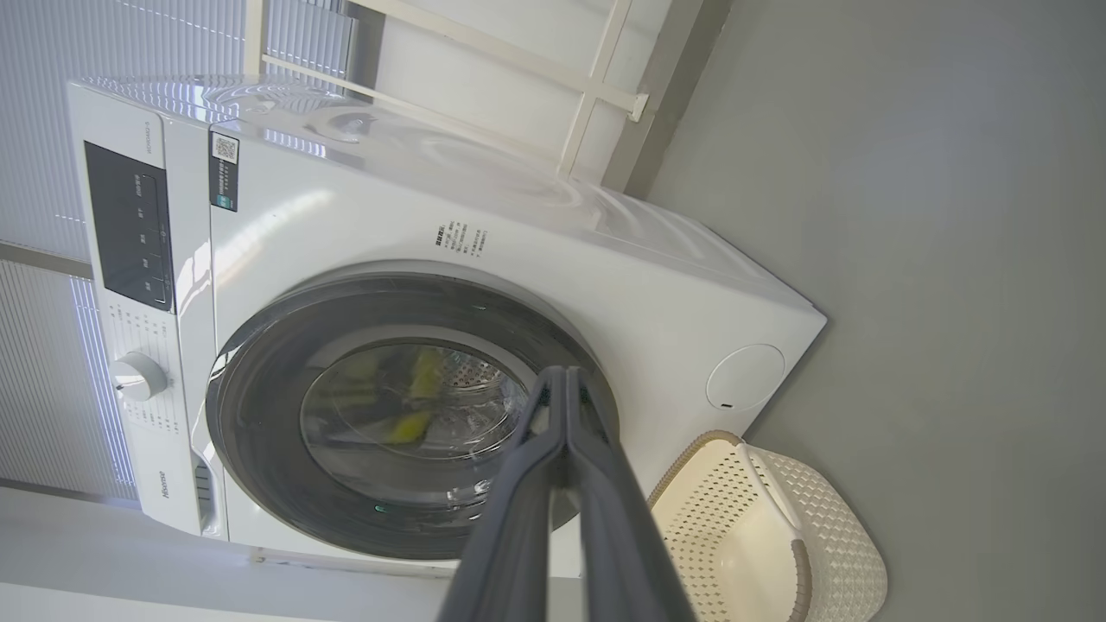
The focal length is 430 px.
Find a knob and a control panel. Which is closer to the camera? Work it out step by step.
Knob: pixel (138, 375), depth ≈ 43.5 cm
Control panel: pixel (130, 225), depth ≈ 37.7 cm
Comparison: 37.7 < 43.5
Answer: control panel
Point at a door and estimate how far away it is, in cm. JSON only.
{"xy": [258, 407], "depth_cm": 44.8}
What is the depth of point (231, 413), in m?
0.436
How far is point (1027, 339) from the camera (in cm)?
34.3
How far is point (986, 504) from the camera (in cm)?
34.1
